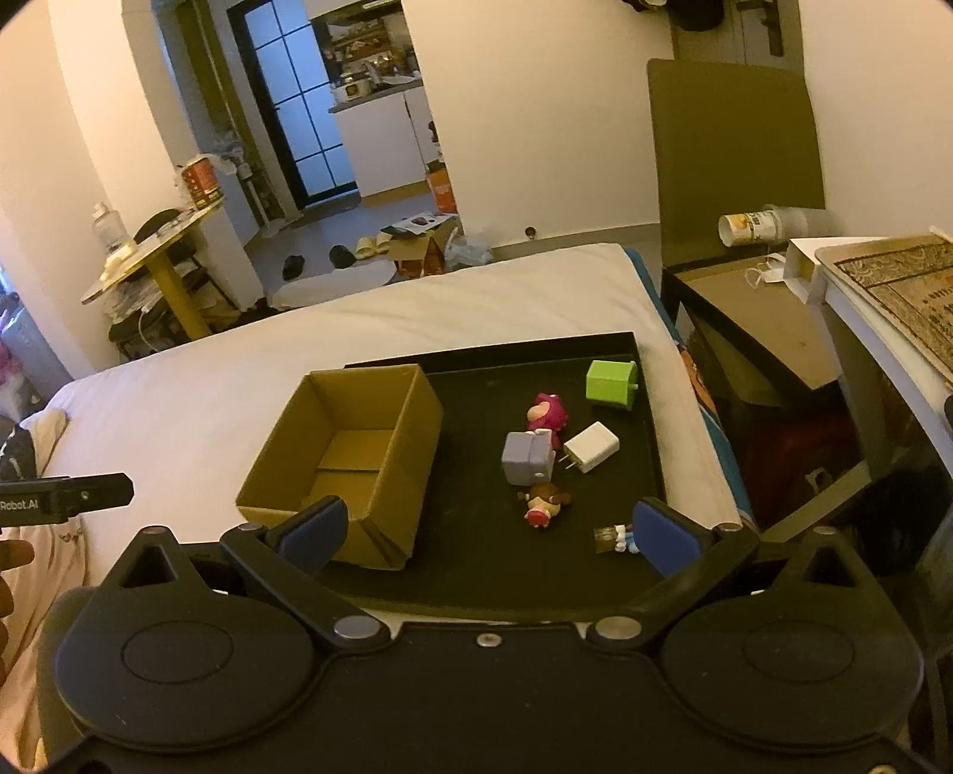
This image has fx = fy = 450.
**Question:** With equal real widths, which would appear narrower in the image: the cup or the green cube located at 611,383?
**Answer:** the cup

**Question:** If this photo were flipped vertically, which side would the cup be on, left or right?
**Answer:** right

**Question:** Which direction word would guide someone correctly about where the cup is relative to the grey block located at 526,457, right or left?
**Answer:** right

